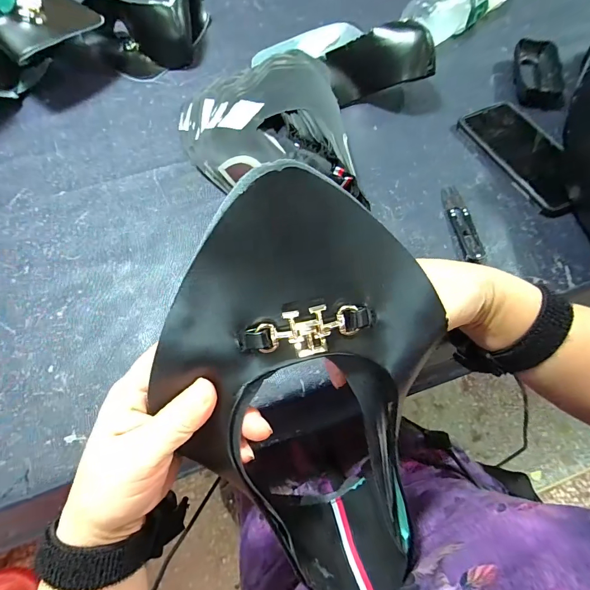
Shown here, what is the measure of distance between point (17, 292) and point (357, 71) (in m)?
0.460

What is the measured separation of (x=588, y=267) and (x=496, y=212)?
0.101m

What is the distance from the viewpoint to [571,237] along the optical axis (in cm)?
38.1

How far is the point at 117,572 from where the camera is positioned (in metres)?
0.195

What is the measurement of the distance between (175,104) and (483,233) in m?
0.415

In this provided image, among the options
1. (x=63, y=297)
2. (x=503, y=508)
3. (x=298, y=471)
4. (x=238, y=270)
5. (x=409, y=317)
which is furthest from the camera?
(x=298, y=471)

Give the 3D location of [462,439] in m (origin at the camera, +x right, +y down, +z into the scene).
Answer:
(0.431, 0.374, 0.948)

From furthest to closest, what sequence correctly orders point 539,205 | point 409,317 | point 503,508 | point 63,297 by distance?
point 539,205, point 63,297, point 503,508, point 409,317

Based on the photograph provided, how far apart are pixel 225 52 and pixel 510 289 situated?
0.519 meters

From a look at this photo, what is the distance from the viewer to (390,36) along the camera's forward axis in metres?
0.431

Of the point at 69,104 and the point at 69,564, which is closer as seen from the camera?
the point at 69,564

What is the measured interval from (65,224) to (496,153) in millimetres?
497

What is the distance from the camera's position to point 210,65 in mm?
523

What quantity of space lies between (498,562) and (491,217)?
12.41 inches

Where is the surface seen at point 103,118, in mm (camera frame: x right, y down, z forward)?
(-246, -226, 470)

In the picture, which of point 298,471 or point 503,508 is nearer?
point 503,508

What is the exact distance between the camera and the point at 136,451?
0.588 feet

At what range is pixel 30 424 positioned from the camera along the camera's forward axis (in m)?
0.311

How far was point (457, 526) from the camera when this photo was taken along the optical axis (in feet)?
0.790

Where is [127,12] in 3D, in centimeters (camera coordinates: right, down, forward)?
(-22.3, -37.4, 48.7)

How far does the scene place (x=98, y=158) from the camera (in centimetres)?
44.2

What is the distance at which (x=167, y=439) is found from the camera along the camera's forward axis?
18.0cm

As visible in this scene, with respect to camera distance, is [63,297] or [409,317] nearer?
[409,317]
